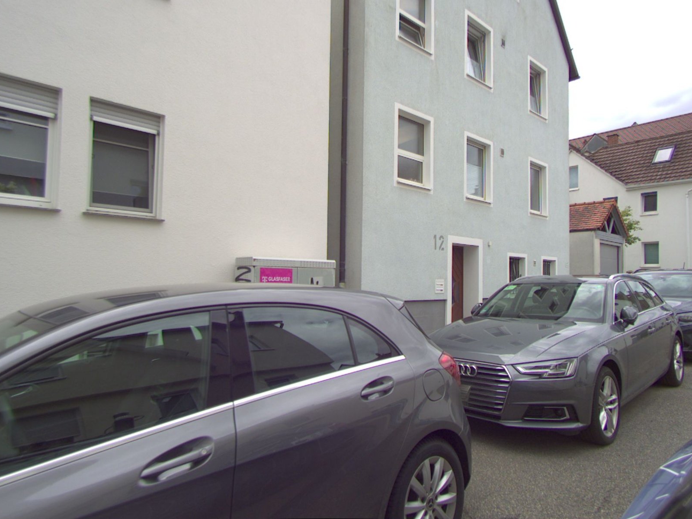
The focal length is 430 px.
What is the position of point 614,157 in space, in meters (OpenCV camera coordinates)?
(15.71, -5.75, 25.78)

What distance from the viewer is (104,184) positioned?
5.01 metres

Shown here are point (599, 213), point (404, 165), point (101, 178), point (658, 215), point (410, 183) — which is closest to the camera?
point (101, 178)

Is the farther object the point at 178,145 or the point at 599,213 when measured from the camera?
the point at 599,213

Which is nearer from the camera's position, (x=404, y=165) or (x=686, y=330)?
(x=686, y=330)

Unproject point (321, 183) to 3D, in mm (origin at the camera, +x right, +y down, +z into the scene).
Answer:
(-496, -1455, 8524)

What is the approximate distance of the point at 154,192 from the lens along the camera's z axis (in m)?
5.32

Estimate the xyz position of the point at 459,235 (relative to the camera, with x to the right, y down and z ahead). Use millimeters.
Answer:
(2478, -510, 9551)

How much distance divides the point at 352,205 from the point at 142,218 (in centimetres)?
382

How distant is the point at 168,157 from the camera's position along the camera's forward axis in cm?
531

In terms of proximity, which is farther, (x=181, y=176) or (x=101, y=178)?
(x=181, y=176)

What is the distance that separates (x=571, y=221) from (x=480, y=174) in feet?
15.6

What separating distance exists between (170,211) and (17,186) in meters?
1.57

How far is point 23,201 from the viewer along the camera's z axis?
4.41 meters

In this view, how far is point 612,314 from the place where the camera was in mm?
4433

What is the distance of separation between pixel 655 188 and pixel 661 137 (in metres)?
4.32

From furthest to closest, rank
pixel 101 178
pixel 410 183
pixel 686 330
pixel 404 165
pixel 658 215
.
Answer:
pixel 658 215 > pixel 404 165 > pixel 410 183 > pixel 686 330 > pixel 101 178

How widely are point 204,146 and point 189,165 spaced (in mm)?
340

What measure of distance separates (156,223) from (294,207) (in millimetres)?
2141

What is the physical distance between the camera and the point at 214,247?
5724 millimetres

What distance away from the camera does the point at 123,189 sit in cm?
514

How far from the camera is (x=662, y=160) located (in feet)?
76.5

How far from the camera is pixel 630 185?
23248mm
